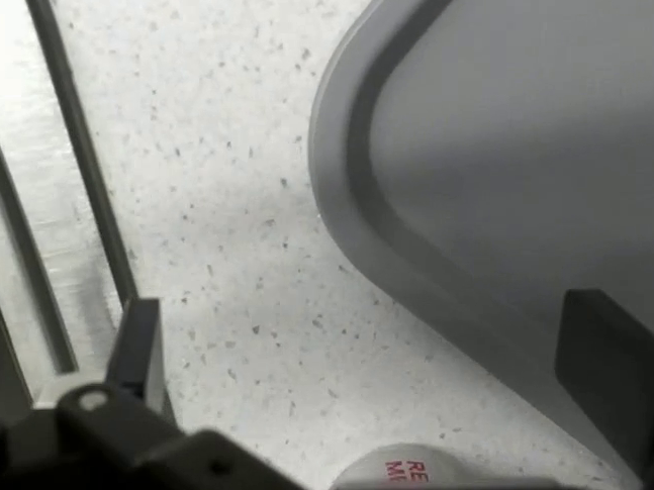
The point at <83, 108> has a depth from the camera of nine inches.
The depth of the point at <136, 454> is four inches.
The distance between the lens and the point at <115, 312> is ten inches.
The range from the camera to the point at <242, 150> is nine inches.
